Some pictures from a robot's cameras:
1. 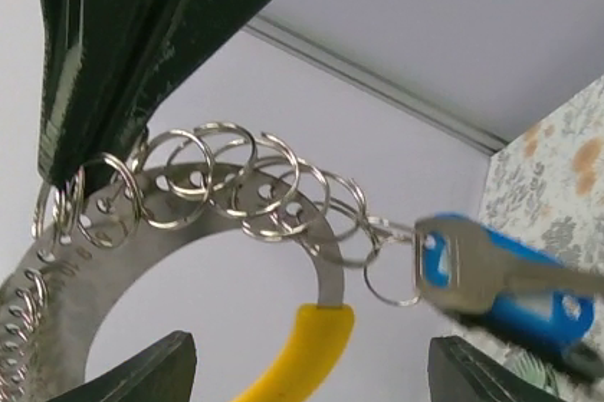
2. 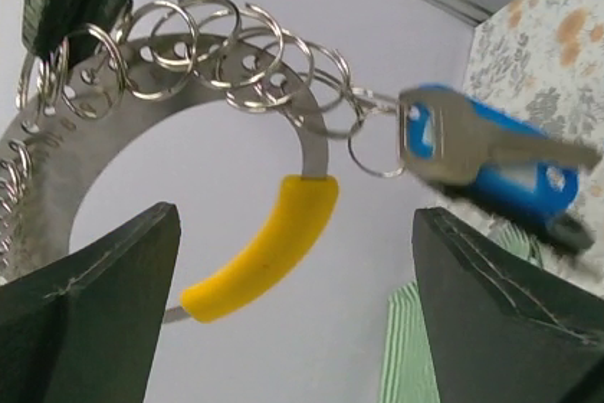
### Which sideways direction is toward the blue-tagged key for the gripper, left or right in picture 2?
right

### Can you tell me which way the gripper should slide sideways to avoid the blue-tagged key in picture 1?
left

